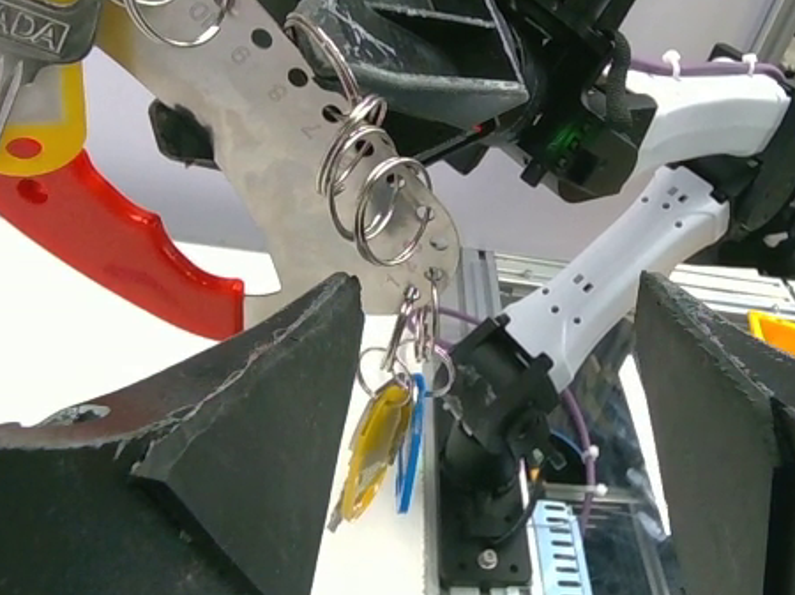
Along the approach direction, how far is the key at <7, 32> past the fingertips?
=> 1.3 cm
How far do I shift left or right to line up with the key at <7, 32>?
=> left by 8.4 cm
